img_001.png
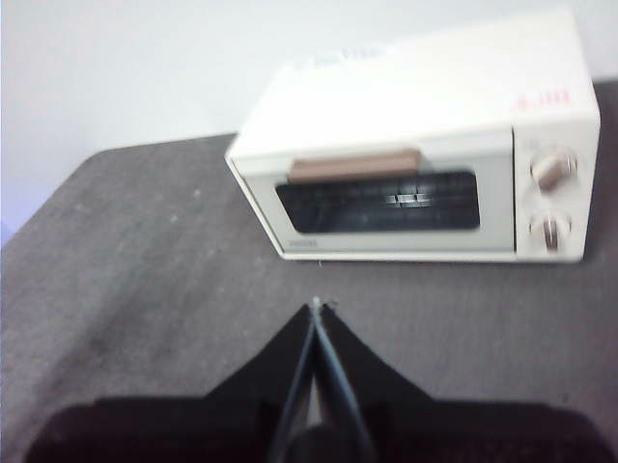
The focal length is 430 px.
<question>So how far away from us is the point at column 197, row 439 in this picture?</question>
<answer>approximately 52 mm</answer>
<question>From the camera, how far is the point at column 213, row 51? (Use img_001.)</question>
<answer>approximately 822 mm</answer>
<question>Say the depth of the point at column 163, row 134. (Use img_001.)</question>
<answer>approximately 1009 mm</answer>
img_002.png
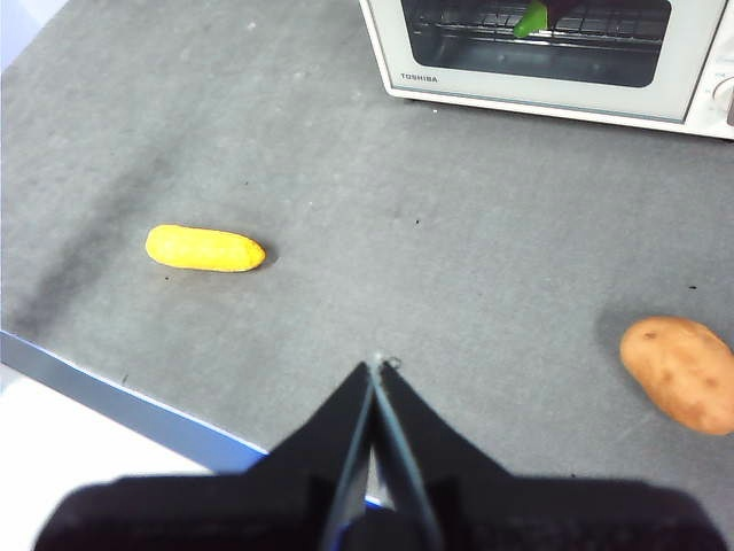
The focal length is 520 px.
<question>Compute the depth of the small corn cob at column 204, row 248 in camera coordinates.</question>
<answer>approximately 524 mm</answer>
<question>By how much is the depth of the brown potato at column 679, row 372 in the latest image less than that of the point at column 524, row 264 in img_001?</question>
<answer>156 mm</answer>
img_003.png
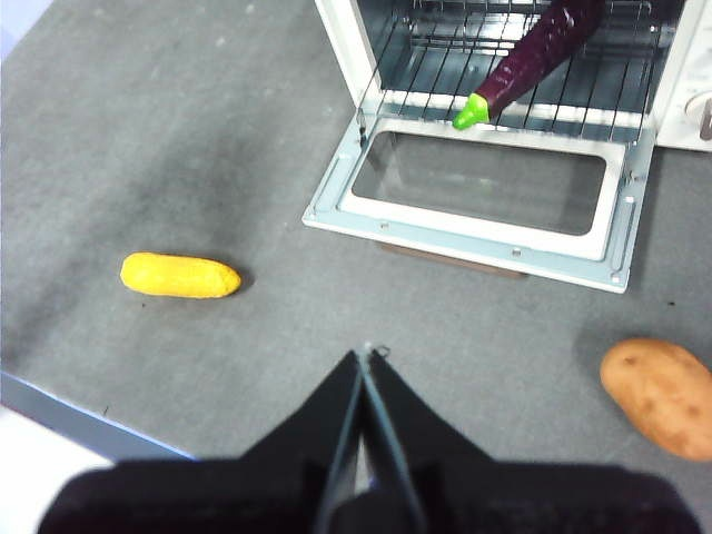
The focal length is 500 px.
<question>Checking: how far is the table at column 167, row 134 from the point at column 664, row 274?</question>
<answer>approximately 590 mm</answer>
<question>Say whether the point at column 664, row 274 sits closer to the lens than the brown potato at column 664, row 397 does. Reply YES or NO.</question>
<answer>NO</answer>
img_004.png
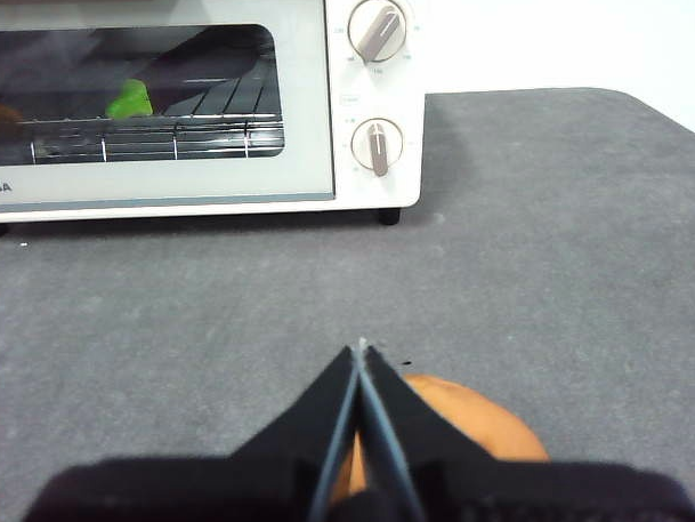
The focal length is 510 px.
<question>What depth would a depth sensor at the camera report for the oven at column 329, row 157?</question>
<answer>approximately 375 mm</answer>
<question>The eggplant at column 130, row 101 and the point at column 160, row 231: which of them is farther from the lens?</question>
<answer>the point at column 160, row 231</answer>
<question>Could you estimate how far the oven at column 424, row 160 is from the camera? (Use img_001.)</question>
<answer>approximately 424 mm</answer>
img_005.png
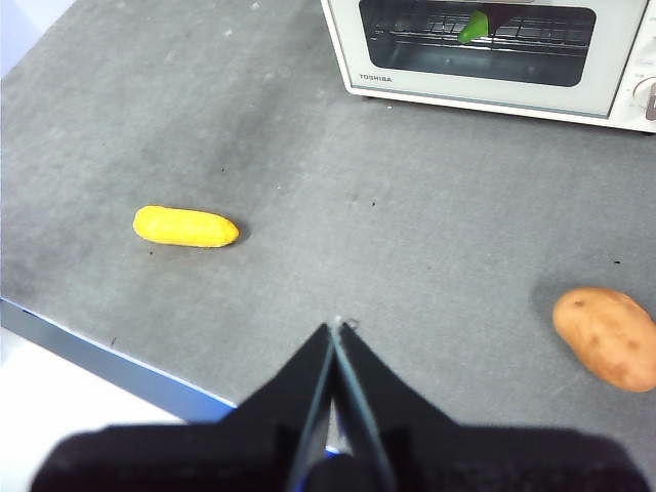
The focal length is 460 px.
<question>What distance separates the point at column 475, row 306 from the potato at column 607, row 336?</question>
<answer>approximately 117 mm</answer>
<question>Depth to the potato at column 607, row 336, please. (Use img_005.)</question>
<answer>approximately 358 mm</answer>
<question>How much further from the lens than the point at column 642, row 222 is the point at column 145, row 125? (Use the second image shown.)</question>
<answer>approximately 224 mm</answer>
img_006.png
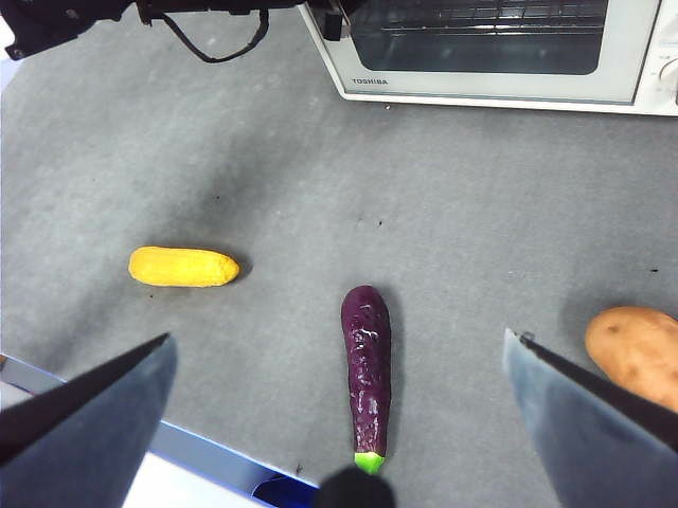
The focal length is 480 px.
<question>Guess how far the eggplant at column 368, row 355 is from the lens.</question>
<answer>approximately 411 mm</answer>
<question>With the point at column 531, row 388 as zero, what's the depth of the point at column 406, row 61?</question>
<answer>approximately 365 mm</answer>
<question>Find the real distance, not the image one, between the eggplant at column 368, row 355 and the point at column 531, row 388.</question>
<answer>approximately 300 mm</answer>
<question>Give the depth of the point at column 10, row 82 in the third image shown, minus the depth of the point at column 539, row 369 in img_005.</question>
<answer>396 mm</answer>
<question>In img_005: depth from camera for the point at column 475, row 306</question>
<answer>approximately 448 mm</answer>
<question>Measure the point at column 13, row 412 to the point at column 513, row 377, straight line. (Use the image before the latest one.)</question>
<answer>approximately 526 mm</answer>
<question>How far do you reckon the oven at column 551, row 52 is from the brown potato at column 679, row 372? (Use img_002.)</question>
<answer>approximately 293 mm</answer>
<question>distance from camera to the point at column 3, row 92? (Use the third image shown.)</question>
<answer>approximately 795 mm</answer>
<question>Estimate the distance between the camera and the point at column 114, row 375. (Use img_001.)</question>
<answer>approximately 582 mm</answer>
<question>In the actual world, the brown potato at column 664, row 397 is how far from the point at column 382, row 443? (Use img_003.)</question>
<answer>approximately 321 mm</answer>
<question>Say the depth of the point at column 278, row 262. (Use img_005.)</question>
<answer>approximately 524 mm</answer>
